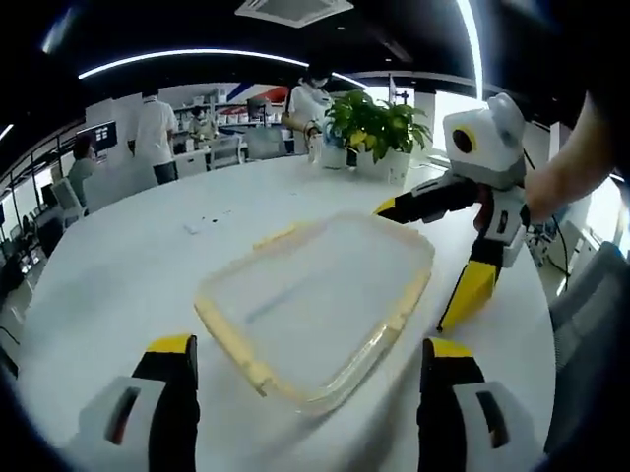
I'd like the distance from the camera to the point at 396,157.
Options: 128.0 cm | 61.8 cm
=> 61.8 cm
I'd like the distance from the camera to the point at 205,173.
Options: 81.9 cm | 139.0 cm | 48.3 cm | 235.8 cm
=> 81.9 cm
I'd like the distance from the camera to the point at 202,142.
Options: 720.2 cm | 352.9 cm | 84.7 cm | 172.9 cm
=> 352.9 cm
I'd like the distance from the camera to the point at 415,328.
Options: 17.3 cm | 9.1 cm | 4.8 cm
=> 17.3 cm
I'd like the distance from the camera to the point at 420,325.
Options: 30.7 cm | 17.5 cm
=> 17.5 cm
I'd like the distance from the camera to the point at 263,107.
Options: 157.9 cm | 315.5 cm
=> 315.5 cm
